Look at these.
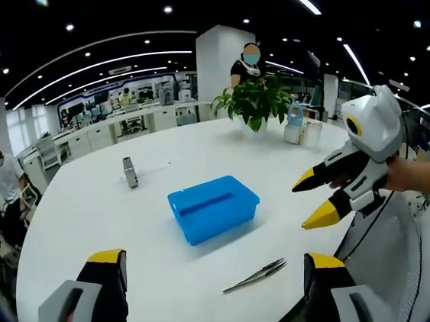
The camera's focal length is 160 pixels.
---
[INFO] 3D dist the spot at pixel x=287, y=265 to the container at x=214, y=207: 21.2 centimetres
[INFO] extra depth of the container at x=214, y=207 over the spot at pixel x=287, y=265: 15.0 centimetres
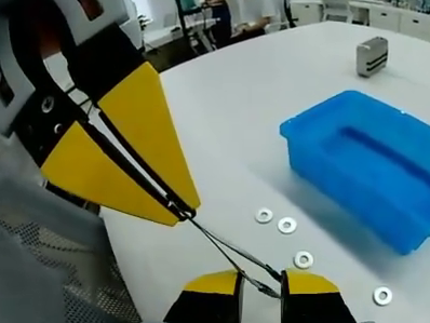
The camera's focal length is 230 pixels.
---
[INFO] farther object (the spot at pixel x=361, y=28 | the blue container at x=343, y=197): the spot at pixel x=361, y=28
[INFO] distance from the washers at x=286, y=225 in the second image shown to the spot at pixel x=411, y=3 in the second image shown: 570.3 centimetres
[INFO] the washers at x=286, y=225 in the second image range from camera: 18.9 centimetres
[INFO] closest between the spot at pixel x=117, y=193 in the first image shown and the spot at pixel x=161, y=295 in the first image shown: the spot at pixel x=161, y=295 in the first image shown
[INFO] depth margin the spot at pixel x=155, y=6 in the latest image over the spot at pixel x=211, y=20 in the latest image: 143.1 centimetres
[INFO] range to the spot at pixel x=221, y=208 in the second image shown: 22.5 centimetres
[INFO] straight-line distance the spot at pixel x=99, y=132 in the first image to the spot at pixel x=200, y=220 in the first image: 249.3 centimetres
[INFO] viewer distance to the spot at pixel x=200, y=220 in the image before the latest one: 33.5 centimetres
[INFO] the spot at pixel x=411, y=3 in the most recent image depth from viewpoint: 255.8 centimetres
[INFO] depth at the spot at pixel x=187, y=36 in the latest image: 167.8 centimetres
